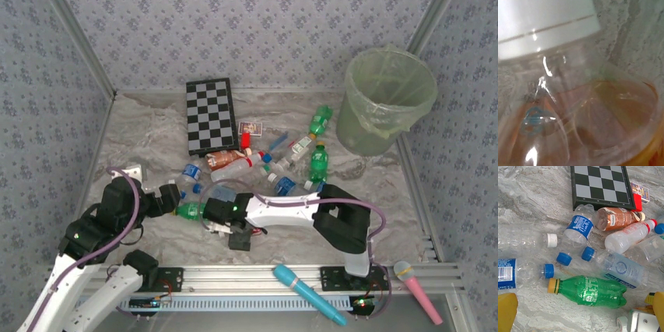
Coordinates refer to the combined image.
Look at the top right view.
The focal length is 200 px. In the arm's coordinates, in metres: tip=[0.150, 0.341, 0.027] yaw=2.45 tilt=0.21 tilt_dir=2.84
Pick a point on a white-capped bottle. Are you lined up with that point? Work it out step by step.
White-capped bottle: at (574, 126)
Where the gripper would land: (582, 139)
Offset right in the image ≈ -0.007 m
Offset up in the image ≈ 0.026 m
Image right, in the arm's axes = (cos(yaw), sin(yaw)) = (cos(2.45), sin(2.45)) = (-0.770, 0.638)
Image up, in the arm's axes = (-sin(yaw), cos(yaw)) = (-0.638, -0.770)
Move = offset right · image right + offset up · image up = -0.007 · (-0.770, 0.638) + 0.026 · (-0.638, -0.770) = (-0.011, -0.024) m
Target = tip + move = (0.150, 0.341) + (-0.011, -0.024) = (0.139, 0.317) m
Distance to move = √((-0.011)² + (-0.024)²) = 0.026 m
Lined up (within 0.02 m)? 0.026 ≥ 0.02, so no
